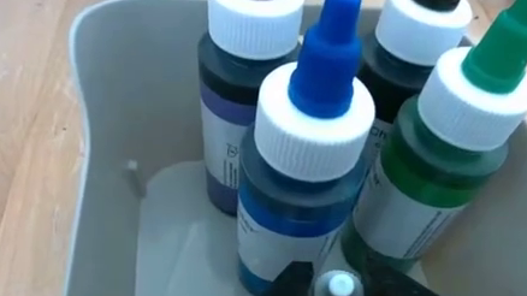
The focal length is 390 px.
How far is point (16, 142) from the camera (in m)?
0.188
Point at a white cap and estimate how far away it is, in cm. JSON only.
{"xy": [474, 117], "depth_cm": 9.5}
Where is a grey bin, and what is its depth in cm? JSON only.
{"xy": [522, 264], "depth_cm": 12.1}
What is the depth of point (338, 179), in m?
0.097
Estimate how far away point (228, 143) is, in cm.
13.9
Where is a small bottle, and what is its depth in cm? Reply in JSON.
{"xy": [445, 148], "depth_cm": 10.5}
